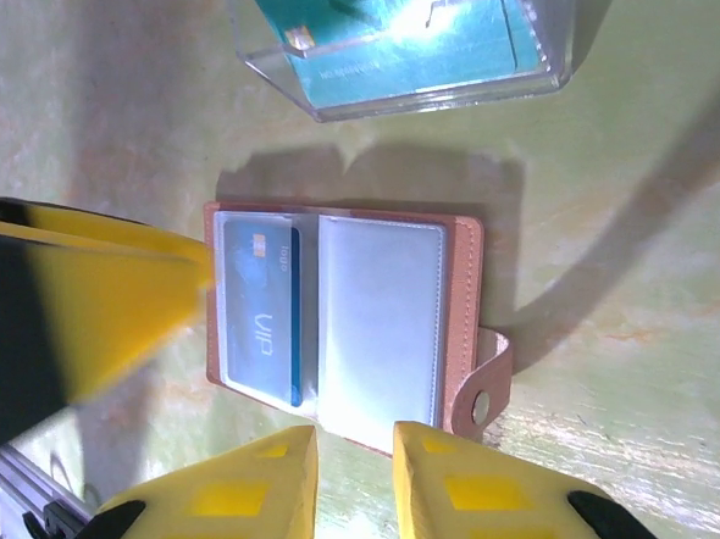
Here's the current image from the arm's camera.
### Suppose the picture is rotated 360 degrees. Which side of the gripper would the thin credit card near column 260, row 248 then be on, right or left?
Left.

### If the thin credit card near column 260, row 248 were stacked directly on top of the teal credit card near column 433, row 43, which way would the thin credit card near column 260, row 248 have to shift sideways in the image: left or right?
Right.

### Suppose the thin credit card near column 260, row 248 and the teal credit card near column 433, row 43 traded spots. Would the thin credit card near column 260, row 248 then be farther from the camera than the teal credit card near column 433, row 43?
No.

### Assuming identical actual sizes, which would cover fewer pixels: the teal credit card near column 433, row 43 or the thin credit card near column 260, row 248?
The thin credit card.

